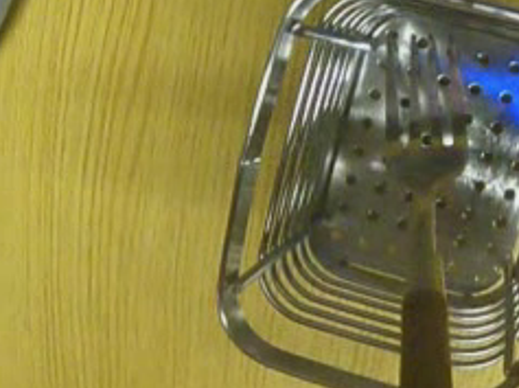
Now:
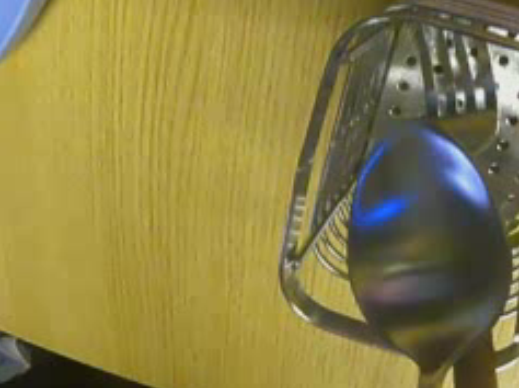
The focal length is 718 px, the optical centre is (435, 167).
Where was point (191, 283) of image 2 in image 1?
[131, 358]
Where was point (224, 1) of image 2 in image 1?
[178, 38]
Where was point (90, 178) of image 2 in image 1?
[27, 237]
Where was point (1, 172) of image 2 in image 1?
out of view
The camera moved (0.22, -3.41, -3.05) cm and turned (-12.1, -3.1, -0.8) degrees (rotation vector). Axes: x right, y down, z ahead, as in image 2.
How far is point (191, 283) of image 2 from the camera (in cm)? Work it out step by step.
In image 1: (131, 358)
Lens distortion: too large to triangulate
Depth by eye ≈ 33.6 cm
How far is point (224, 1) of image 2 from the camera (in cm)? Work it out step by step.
In image 1: (178, 38)
Lens distortion: too large to triangulate
Depth by eye ≈ 27.9 cm
